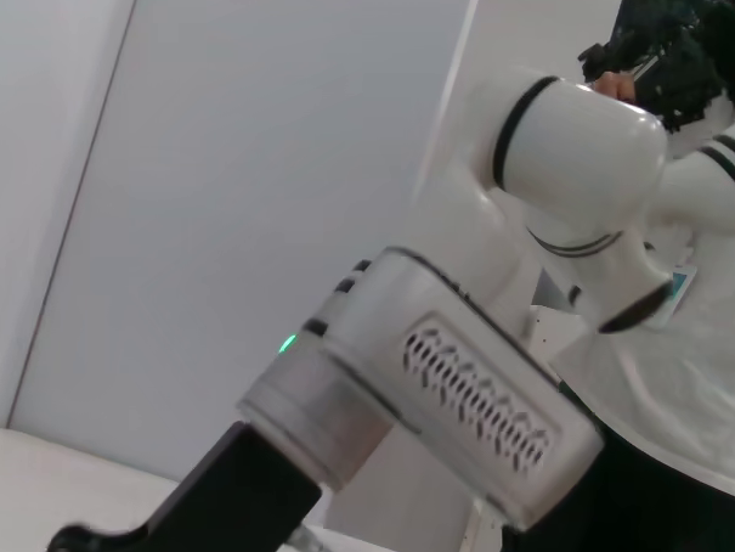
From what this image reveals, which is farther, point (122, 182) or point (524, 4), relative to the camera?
point (524, 4)

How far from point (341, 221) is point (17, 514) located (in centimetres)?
45.6

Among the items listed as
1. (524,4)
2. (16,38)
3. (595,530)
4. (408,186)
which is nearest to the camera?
(16,38)

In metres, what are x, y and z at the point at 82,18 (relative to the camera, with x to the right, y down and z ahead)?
(-0.306, -0.276, 0.796)

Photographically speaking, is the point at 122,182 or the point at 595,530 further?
the point at 595,530

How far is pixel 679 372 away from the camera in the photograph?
1023 millimetres

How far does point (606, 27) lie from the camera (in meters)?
1.91

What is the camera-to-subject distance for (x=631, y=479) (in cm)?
113.5

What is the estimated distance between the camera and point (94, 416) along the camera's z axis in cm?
89.2

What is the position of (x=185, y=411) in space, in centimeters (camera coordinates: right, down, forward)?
(-22.0, 16.4, 89.2)

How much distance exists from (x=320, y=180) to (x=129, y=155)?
0.758 feet

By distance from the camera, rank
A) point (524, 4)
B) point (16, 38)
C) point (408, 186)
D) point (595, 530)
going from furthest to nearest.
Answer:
point (524, 4) → point (595, 530) → point (408, 186) → point (16, 38)

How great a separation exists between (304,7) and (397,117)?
0.17m

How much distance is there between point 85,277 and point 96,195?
0.10 m

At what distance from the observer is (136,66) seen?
889 mm

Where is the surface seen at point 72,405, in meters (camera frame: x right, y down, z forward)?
(-0.356, 0.156, 0.891)

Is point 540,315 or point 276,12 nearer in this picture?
point 276,12

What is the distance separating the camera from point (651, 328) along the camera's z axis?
3.466 ft

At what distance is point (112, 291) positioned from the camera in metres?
0.89

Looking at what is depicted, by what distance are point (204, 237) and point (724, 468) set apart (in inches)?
28.51

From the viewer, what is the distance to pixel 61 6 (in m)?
0.76

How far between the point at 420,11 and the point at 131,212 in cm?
41.9

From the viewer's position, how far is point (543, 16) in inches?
75.60
